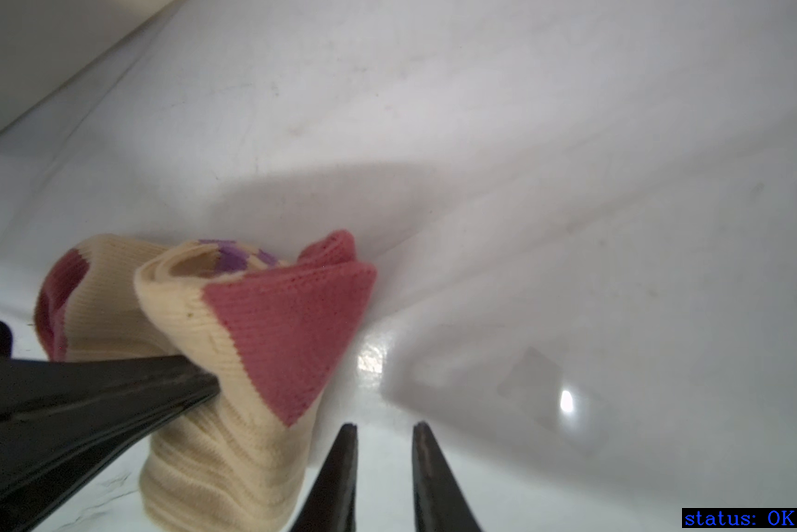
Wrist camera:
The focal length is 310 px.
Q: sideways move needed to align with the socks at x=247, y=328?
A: Left 3.1 centimetres.
